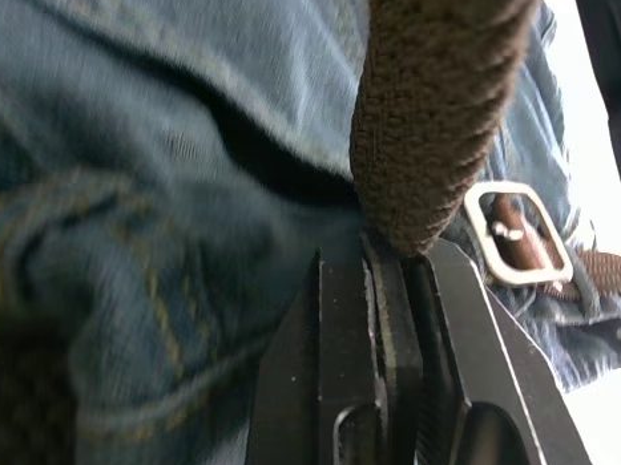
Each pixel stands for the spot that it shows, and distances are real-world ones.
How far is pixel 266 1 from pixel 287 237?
5.1 centimetres

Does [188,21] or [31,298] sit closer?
[31,298]

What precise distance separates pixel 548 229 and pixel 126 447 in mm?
155

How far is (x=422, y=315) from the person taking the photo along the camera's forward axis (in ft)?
0.221

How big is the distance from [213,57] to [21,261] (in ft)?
0.174

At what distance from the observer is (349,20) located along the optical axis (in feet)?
0.481

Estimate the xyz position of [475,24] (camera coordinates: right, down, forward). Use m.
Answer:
(0.017, -0.021, 0.053)

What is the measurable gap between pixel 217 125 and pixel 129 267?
0.038 m

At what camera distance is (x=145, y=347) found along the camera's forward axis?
70 mm

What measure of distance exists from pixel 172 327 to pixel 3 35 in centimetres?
4.8

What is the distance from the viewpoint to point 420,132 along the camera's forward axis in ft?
0.183

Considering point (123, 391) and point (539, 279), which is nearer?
point (123, 391)

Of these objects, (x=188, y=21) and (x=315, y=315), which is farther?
(x=188, y=21)

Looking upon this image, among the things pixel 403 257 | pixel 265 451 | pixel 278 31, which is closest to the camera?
pixel 265 451

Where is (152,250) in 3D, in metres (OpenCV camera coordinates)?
(-0.022, 0.003, 0.076)

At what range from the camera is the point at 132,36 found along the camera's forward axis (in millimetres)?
90

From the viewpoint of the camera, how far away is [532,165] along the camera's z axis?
222 millimetres

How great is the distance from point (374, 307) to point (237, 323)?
0.026 m

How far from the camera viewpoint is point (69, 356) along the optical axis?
0.227ft

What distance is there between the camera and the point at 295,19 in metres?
0.120

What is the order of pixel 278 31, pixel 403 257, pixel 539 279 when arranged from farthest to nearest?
1. pixel 539 279
2. pixel 278 31
3. pixel 403 257

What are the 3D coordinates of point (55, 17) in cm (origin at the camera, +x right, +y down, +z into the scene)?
(-3.9, -3.3, 8.3)

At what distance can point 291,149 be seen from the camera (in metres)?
0.109
